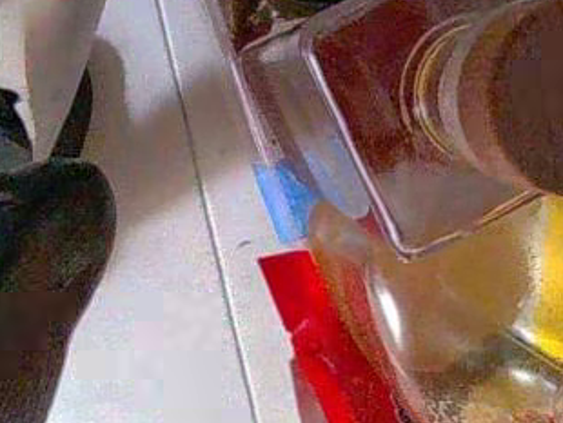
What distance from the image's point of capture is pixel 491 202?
0.477ft

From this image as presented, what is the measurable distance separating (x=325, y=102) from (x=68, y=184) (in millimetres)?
70

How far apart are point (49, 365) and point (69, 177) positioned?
0.02 metres

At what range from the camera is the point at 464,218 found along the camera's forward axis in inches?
5.81

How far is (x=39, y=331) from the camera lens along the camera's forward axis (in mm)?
79

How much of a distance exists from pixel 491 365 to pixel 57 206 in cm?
13.3

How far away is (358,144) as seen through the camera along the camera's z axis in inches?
5.69

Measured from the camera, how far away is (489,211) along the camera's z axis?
146 mm

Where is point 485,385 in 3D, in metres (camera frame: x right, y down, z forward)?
(0.050, 0.042, 0.186)

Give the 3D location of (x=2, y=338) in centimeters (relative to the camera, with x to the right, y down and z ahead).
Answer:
(-2.6, 1.2, 7.0)

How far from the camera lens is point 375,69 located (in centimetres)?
14.2

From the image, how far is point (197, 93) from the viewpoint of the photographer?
1.927ft

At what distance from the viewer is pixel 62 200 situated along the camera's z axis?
0.08 m

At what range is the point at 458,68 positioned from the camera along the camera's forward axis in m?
0.11

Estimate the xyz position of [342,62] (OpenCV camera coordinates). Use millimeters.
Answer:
(12, -29, 142)

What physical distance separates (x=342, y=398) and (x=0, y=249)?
0.23m
